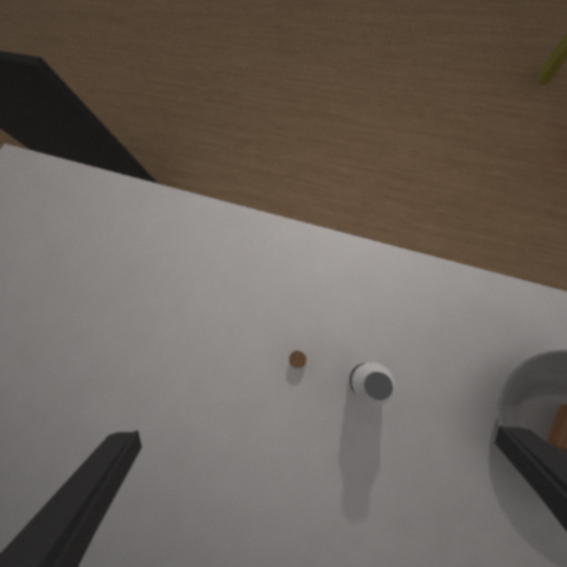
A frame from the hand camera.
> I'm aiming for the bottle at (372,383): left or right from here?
right
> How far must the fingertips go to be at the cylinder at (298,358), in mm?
343
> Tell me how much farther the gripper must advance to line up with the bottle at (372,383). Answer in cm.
19.6
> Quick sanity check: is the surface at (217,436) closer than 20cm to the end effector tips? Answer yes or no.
No
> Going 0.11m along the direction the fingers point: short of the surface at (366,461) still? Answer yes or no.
Yes
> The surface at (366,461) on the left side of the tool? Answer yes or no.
No
